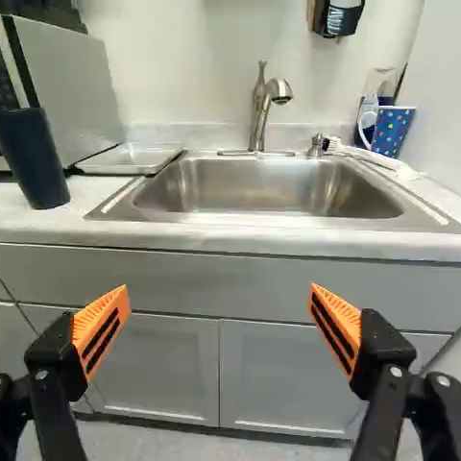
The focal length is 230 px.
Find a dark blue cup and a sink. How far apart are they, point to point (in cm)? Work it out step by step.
Dark blue cup: pixel (34, 159), depth ≈ 38.8 cm
Sink: pixel (267, 187), depth ≈ 77.2 cm
Difference across the image ≈ 48.5 cm
Depth difference = 77.2 - 38.8 = 38.4 cm
Total distance = √(difference across the image² + depth difference²) = √(48.5² + 38.4²) = 61.9 cm
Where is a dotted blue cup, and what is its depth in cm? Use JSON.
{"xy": [393, 132], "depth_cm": 62.4}
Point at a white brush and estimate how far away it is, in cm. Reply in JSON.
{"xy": [371, 156], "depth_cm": 66.5}
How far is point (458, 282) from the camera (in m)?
0.364
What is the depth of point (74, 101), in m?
0.582
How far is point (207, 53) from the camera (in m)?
0.730
